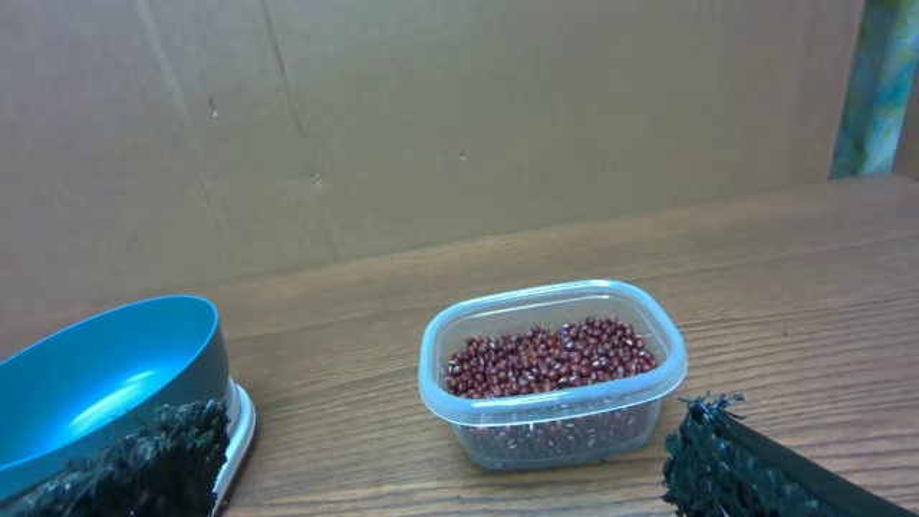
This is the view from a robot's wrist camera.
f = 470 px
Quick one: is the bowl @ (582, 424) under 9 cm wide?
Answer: no
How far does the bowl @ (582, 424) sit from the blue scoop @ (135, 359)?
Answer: around 35.8 cm
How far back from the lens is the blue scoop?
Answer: around 38.3 cm
